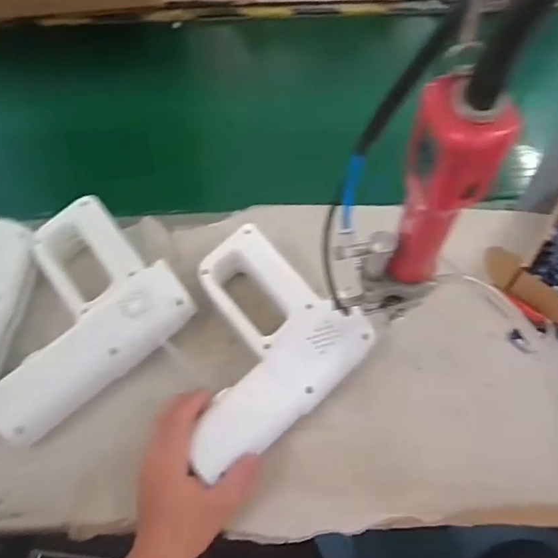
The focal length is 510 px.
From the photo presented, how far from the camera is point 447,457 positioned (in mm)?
482

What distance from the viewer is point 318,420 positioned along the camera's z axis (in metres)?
0.491

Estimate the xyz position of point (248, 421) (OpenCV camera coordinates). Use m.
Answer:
(-0.027, 0.129, 0.457)

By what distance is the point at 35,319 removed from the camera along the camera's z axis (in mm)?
566

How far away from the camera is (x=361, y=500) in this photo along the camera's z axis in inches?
18.48

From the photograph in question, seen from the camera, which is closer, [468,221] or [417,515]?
[417,515]

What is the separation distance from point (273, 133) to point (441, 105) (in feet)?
2.255

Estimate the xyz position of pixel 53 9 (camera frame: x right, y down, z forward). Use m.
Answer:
(-0.329, -0.393, 0.768)

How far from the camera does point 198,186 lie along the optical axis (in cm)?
82.5

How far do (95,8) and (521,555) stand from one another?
0.991 metres

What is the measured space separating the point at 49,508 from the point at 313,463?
245 mm

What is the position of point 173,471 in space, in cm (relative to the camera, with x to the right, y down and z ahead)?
(-8.9, 16.3, 43.3)

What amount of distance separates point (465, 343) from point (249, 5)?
679mm

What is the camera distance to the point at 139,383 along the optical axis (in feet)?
1.663

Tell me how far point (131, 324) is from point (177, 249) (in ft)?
0.443

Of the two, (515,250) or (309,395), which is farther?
(515,250)

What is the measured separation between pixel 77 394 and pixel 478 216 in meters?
0.464

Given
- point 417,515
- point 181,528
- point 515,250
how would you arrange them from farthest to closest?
1. point 515,250
2. point 417,515
3. point 181,528

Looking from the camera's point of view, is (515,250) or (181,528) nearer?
(181,528)

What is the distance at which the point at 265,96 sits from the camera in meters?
0.859

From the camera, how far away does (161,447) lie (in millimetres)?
441

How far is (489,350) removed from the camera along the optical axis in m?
0.523

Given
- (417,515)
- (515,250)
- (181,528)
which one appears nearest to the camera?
(181,528)
